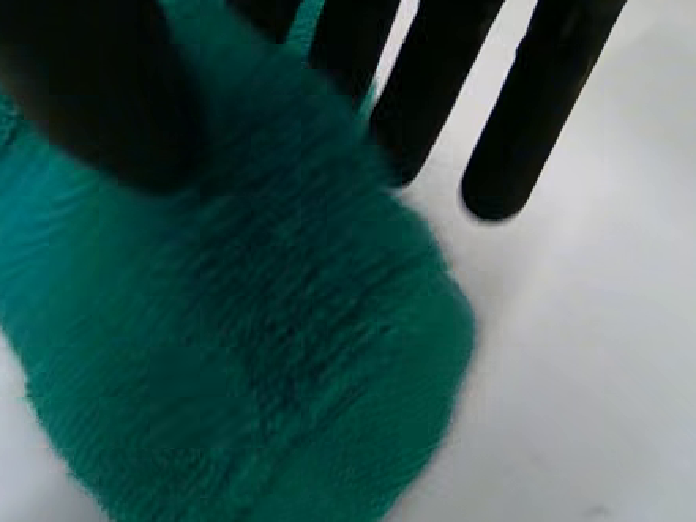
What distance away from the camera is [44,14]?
0.066 metres

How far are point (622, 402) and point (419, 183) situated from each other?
0.102 m

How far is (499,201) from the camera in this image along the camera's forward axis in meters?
0.131

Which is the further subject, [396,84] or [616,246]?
[616,246]

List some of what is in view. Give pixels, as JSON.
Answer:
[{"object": "fabric", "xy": [207, 363]}]

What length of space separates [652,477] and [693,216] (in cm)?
14.5

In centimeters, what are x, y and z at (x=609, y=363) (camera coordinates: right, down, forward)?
(8.7, 3.4, 21.8)

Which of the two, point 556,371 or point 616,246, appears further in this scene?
point 616,246

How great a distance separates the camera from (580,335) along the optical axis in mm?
222

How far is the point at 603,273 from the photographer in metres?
0.247

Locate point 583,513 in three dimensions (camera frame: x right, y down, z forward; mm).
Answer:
(63, 68, 178)

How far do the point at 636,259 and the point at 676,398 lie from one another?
62 mm

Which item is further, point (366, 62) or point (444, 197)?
point (444, 197)

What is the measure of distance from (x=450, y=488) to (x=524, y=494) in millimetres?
22

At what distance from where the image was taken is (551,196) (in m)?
0.267

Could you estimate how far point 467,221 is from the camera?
0.240m

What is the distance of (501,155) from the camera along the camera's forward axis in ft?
0.419

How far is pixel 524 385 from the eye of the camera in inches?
7.87
